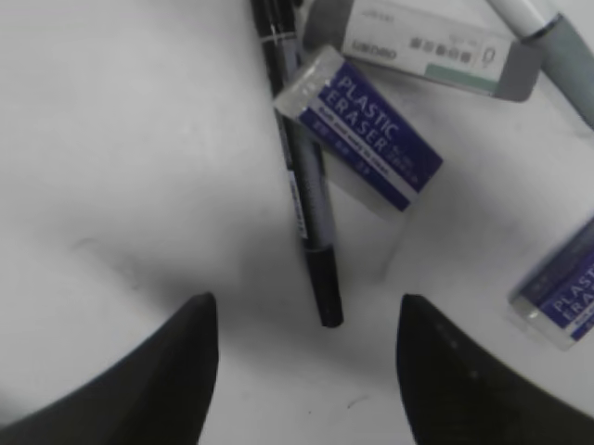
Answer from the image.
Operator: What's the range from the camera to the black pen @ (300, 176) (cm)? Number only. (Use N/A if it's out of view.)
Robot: 13.1
